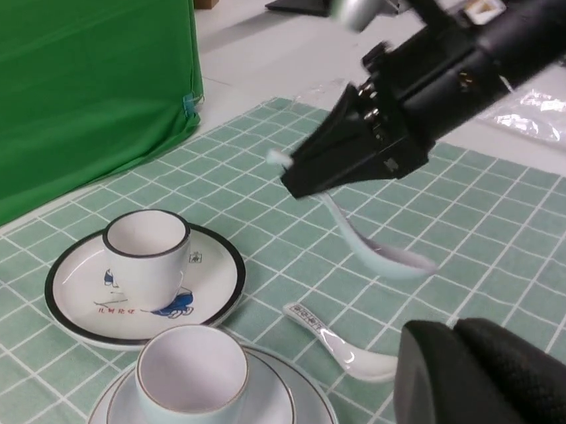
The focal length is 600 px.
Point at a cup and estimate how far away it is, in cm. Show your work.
Position in the image: (193, 360)
Edge pixels: (136, 384), (246, 384)
Apparent size = 246 - 136 = 110 px
Actual size: about 6.9 cm
Distance = focal length * actual size / apparent size = 600 * 6.9 / 110 = 37.6 cm
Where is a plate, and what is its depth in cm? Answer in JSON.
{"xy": [90, 309], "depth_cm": 55.8}
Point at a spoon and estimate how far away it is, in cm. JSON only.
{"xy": [369, 366], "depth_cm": 48.1}
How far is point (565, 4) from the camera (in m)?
0.312
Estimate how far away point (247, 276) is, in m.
0.608
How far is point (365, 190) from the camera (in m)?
0.747
